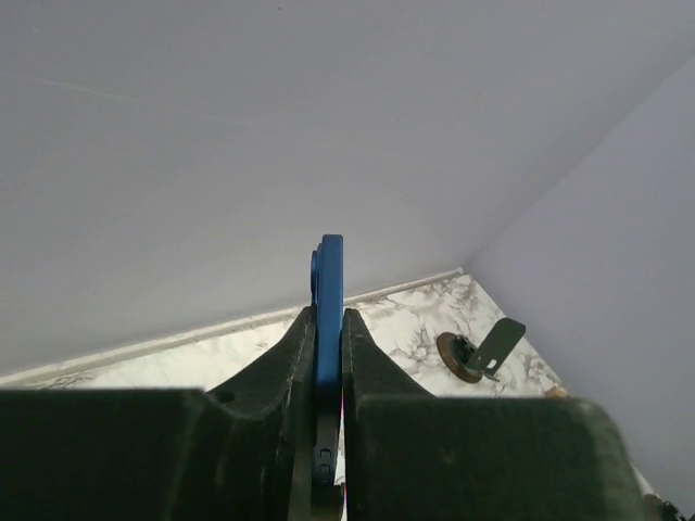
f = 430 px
camera range to the spot at pixel x=204, y=170: 277 millimeters.
sensor-to-spot at pixel x=256, y=178 distance: 315 millimeters.
the spot at pixel x=405, y=113 vs the spot at pixel x=38, y=114 closest: The spot at pixel x=38, y=114.
the spot at pixel x=352, y=335 camera range: 114 millimeters.
the spot at pixel x=426, y=78 depth: 340 millimeters.
